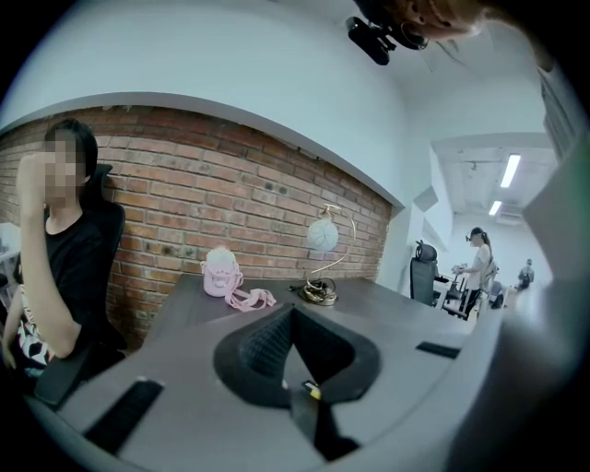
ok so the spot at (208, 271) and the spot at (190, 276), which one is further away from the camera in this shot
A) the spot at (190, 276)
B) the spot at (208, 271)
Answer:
A
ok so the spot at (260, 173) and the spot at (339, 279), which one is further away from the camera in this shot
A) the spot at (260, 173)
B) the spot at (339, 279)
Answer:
B
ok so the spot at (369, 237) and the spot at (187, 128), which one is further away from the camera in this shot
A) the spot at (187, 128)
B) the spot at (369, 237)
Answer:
B
